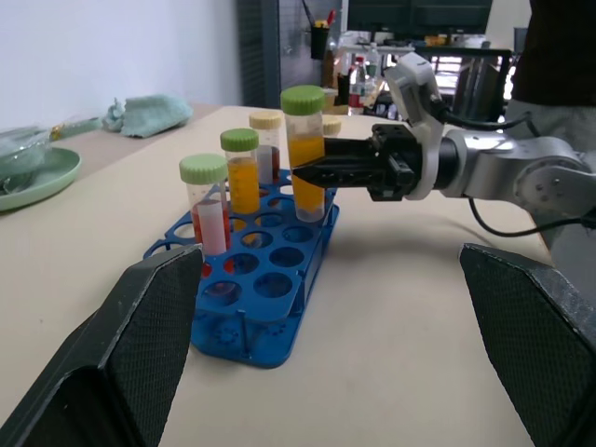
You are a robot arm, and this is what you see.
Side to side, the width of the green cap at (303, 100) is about 0.03 m.
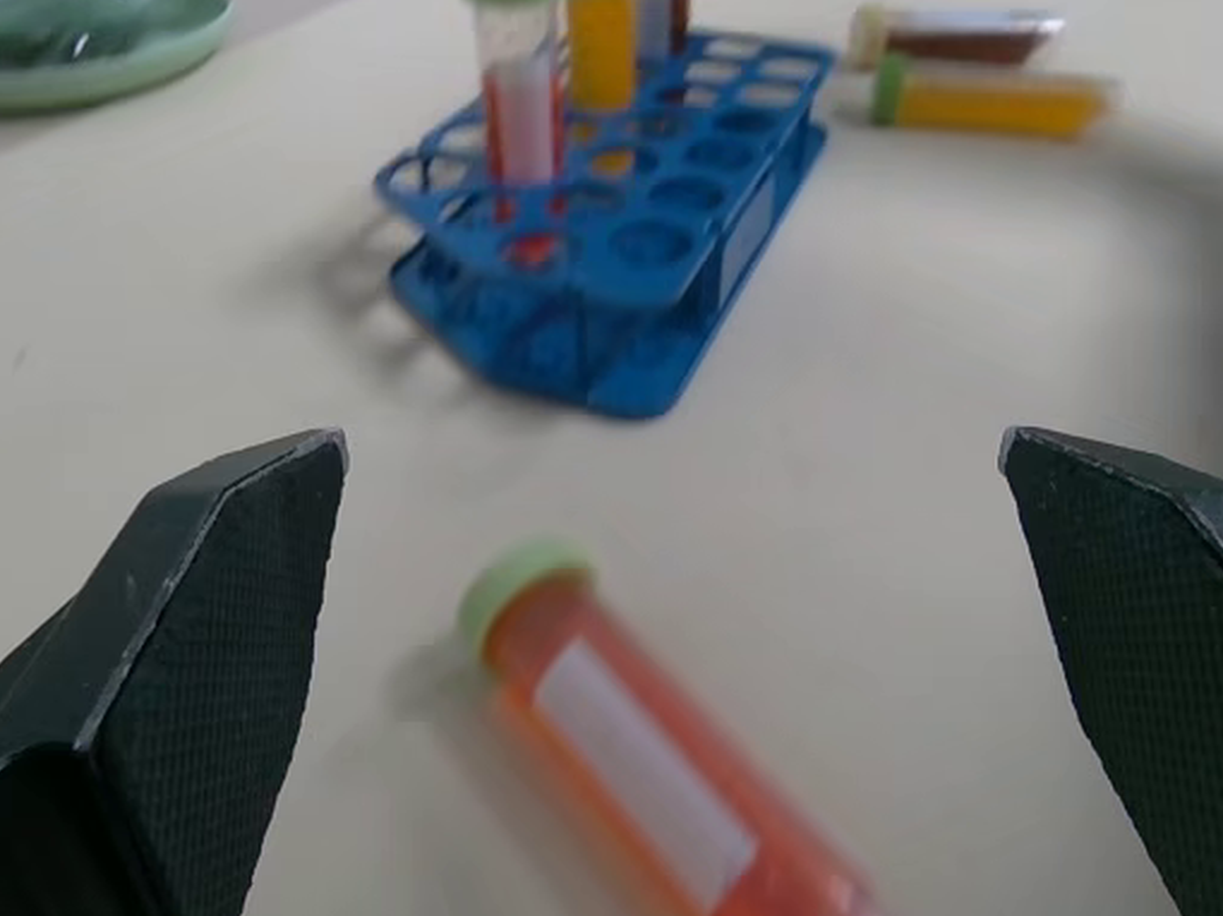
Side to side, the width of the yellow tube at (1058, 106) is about 0.03 m.
